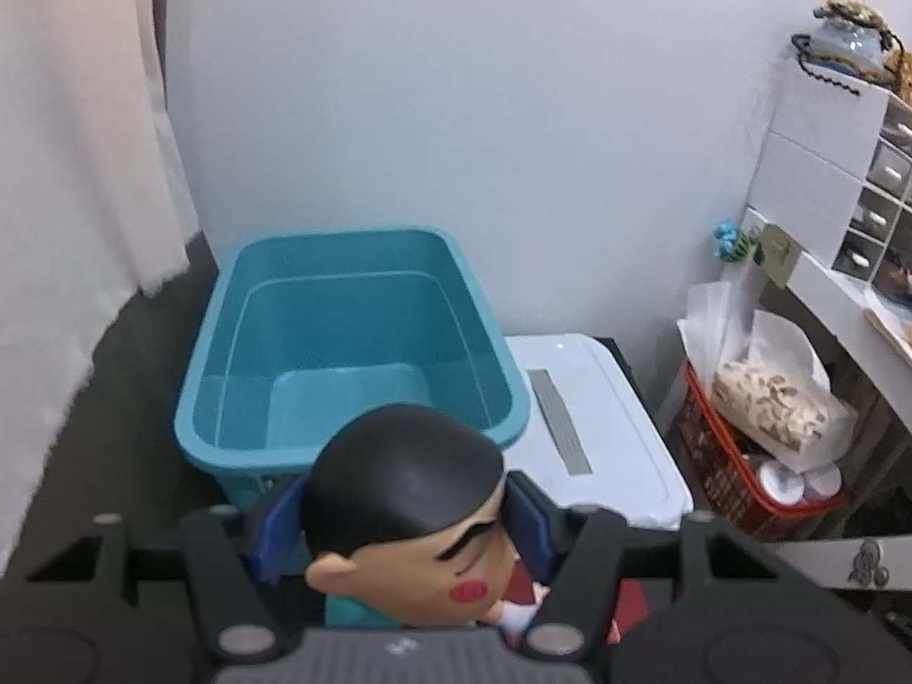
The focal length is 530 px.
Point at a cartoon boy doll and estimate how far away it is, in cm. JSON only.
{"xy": [400, 508], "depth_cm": 12.3}
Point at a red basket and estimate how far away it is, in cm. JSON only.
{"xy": [731, 489], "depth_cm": 41.2}
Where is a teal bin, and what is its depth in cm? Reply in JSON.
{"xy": [317, 332], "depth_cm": 51.1}
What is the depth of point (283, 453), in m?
0.253
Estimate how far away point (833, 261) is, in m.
0.353
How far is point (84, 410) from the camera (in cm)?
22.7
